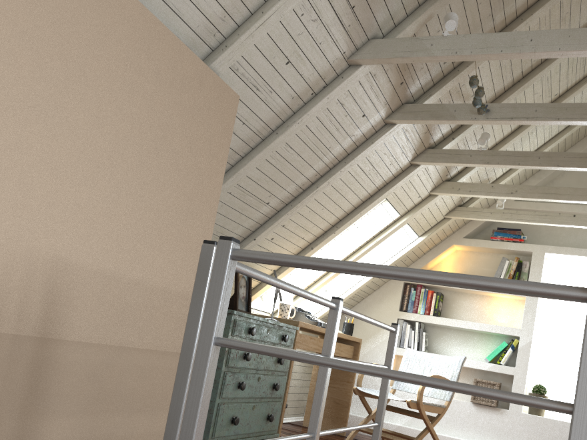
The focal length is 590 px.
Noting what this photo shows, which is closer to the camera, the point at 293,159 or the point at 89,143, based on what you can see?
the point at 89,143

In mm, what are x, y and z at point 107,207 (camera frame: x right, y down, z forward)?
(-538, -33, 1719)

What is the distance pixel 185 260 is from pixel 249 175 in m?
0.90

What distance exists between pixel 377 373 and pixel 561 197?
3295mm

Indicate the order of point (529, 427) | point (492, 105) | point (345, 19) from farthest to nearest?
point (529, 427), point (492, 105), point (345, 19)

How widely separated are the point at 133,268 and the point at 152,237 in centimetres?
13

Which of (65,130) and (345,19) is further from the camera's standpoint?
(345,19)

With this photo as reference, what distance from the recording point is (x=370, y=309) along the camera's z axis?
17.3ft

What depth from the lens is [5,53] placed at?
1.41m

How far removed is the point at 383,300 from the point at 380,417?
9.25 ft

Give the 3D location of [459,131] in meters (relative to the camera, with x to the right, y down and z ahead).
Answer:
(1.00, -0.53, 3.63)

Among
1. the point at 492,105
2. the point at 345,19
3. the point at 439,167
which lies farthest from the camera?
the point at 439,167

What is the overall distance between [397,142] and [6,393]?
2506 millimetres

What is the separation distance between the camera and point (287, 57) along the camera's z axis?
94.4 inches

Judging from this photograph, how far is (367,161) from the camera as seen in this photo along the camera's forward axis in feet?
11.1

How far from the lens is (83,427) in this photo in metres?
1.66

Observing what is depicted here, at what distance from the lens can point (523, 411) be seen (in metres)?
4.71

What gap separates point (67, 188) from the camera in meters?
1.59

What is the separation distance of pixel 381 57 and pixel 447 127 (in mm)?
1170

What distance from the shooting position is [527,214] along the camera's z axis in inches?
175

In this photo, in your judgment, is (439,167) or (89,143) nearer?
(89,143)

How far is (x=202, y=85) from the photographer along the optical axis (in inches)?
82.9

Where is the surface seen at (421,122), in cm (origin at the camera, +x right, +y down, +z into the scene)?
(65, -49, 306)
